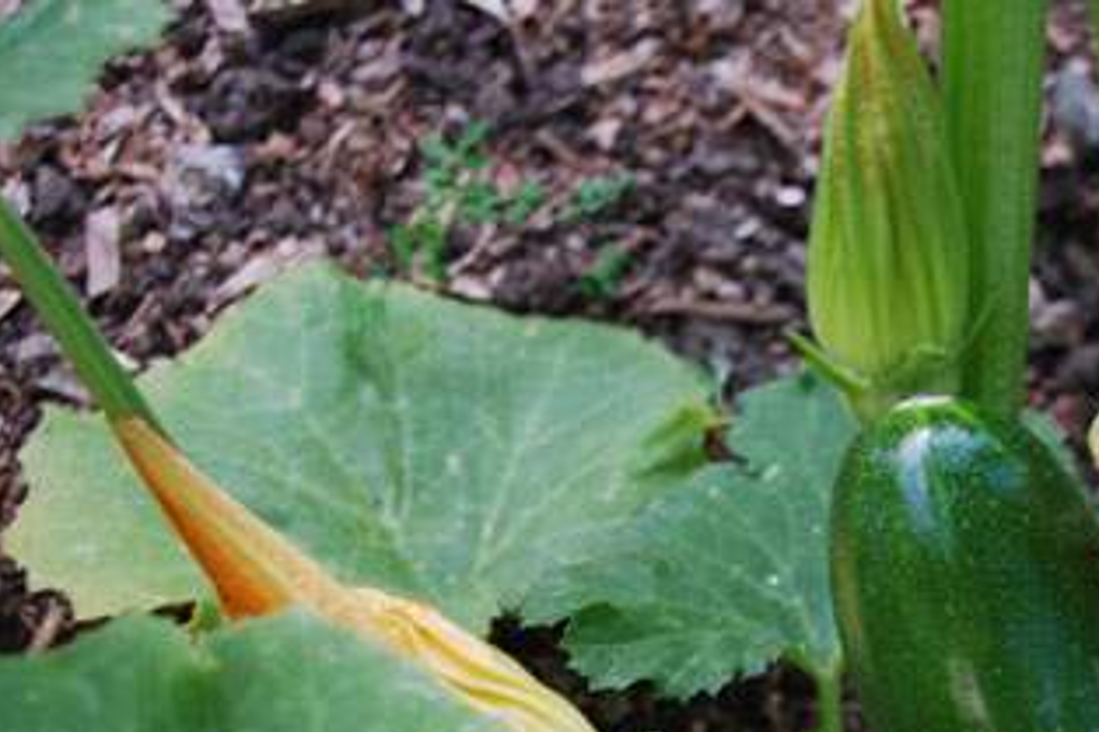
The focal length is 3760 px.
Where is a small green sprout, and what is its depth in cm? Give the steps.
Pixel: (456, 201)
Opposite edges: (400, 271), (488, 127)
Apparent span = √((488 - 400)² + (271 - 127)²) = 169 px
Real span ≈ 4.8 cm
Distance = focal length · real span / apparent span = 3760 · 4.8 / 169 = 106.8 cm
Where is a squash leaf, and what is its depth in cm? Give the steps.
Pixel: (376, 450)
Opposite edges: (33, 485), (712, 408)
Apparent span = √((712 - 33)² + (485 - 408)²) = 683 px
Real span ≈ 16.8 cm
Distance = focal length · real span / apparent span = 3760 · 16.8 / 683 = 92.5 cm
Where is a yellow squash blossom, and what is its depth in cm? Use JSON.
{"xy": [365, 614], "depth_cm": 73.7}
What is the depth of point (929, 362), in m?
0.805
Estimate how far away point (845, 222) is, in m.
0.785
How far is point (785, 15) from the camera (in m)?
1.133
